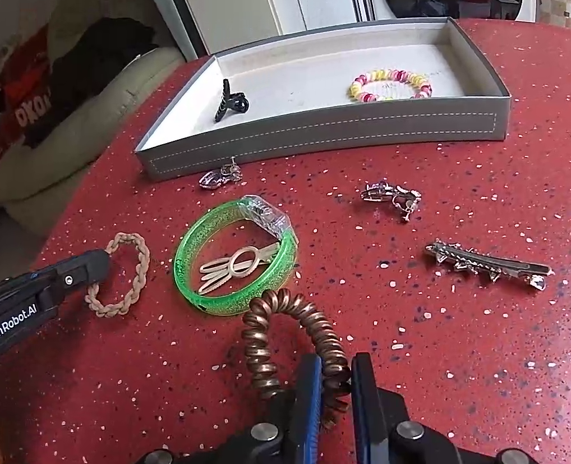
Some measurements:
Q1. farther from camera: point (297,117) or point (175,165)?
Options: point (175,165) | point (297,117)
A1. point (175,165)

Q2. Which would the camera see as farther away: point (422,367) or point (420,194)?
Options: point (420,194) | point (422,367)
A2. point (420,194)

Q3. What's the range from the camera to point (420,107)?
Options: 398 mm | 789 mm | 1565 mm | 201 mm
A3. 201 mm

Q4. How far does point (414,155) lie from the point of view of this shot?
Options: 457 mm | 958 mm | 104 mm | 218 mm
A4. 218 mm

